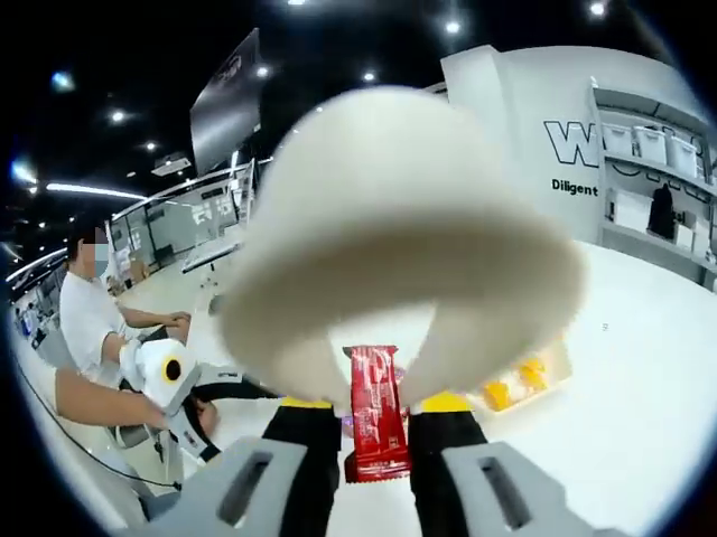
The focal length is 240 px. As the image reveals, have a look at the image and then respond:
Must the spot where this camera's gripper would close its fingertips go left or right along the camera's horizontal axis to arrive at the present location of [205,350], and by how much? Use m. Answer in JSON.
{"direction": "left", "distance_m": 0.337}

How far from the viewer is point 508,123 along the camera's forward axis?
1659 mm

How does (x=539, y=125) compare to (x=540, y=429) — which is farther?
(x=539, y=125)

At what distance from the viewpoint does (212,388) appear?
0.212 metres

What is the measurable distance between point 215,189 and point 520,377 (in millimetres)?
6074

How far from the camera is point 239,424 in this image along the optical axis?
0.221 meters

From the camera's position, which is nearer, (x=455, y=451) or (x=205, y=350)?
(x=455, y=451)

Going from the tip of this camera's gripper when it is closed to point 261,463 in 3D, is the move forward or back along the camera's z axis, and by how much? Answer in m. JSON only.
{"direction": "back", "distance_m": 0.082}

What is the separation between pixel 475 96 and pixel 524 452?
2.791 m

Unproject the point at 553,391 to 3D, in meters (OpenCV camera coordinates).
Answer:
(0.223, 0.136, 0.200)

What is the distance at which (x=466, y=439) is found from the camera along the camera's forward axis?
0.060 m

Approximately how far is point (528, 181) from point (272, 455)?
2.785 metres

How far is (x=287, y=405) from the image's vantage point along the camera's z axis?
7.9 cm

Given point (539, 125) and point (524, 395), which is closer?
point (524, 395)

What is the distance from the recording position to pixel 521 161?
6.128ft

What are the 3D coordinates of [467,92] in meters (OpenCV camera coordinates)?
(1.031, -2.008, 1.777)

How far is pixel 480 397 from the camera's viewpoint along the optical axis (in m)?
0.201

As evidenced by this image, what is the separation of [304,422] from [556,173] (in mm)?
2712

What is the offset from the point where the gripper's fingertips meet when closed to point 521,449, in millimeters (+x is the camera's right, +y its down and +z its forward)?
(137, 112, 25)

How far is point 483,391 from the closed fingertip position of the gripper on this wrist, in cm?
14.8

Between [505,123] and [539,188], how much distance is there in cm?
76.1

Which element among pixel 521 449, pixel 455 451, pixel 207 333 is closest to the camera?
pixel 455 451

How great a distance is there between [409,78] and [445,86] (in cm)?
55.3

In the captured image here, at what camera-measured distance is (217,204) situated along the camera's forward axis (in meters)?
4.399

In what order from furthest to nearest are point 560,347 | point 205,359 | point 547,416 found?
point 205,359 > point 560,347 > point 547,416

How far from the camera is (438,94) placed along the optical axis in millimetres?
2569

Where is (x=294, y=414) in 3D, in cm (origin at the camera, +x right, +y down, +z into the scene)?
(-2.8, 5.0, 7.4)
